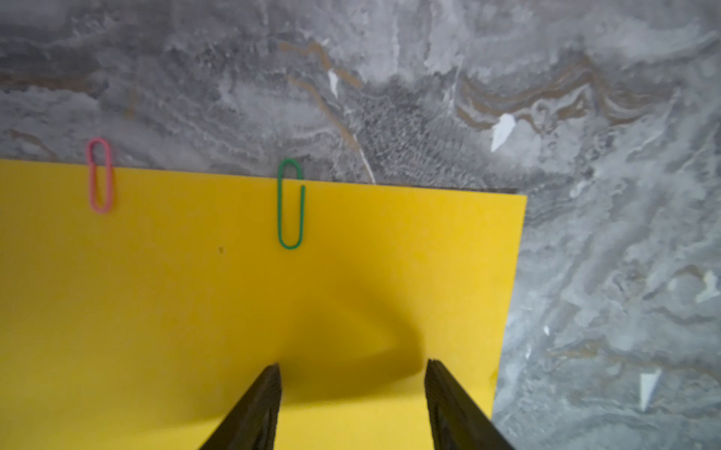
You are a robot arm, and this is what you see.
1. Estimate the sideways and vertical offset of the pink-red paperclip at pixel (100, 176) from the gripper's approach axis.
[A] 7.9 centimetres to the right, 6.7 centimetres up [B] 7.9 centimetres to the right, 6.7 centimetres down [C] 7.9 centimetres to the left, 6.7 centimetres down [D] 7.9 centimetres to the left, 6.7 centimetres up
D
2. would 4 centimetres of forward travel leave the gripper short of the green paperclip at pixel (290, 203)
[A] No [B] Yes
A
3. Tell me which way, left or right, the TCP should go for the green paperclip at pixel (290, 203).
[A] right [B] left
B
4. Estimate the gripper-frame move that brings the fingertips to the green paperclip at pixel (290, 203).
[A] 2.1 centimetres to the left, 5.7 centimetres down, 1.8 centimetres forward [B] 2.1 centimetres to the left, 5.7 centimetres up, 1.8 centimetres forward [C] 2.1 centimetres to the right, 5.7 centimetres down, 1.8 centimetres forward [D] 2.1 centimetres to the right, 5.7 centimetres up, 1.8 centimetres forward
B
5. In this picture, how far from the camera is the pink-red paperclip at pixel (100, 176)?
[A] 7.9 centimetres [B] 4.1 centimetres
A
